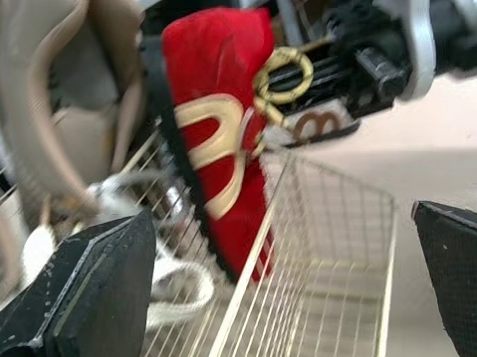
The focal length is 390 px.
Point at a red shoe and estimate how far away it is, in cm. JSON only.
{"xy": [216, 49], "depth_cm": 17.9}
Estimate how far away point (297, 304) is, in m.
0.32
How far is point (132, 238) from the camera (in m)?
0.08
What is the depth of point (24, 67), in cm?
15.5
